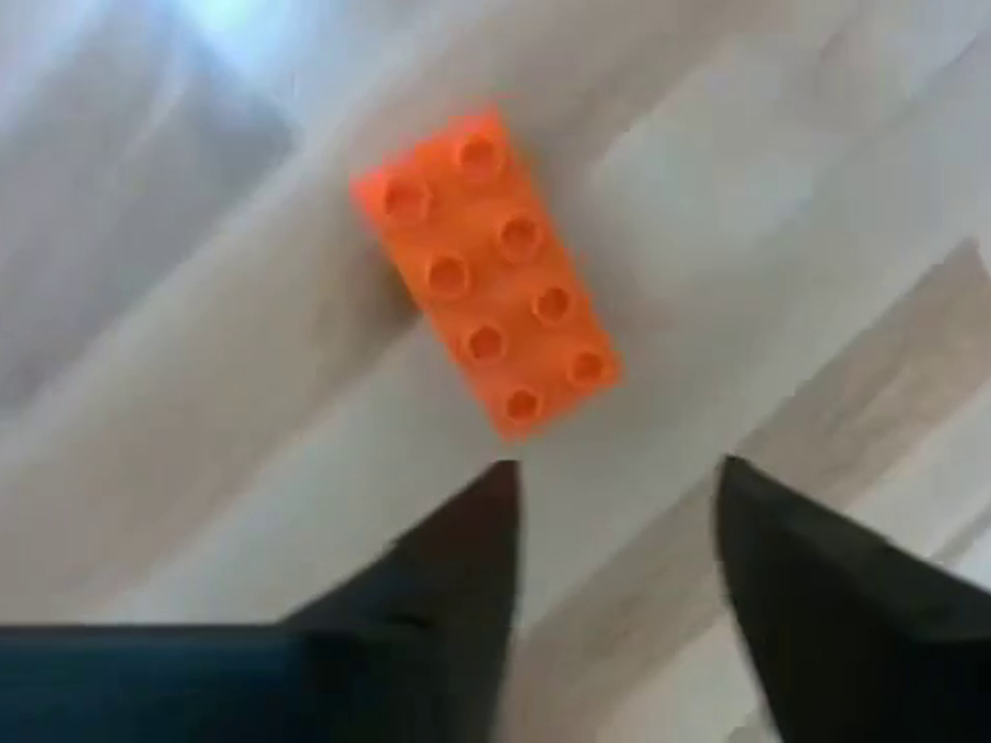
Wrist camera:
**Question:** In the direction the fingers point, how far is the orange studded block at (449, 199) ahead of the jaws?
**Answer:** Roughly 37 millimetres

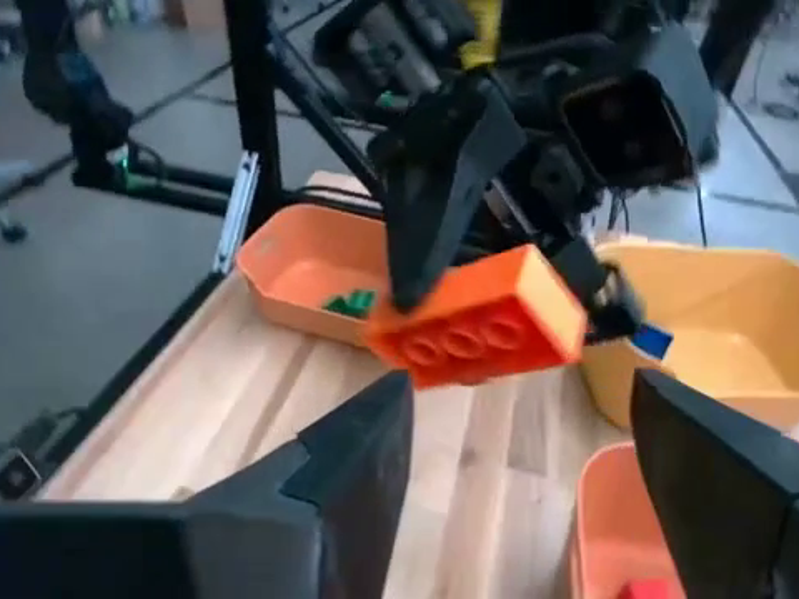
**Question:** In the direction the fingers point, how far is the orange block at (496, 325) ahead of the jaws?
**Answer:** Roughly 41 millimetres

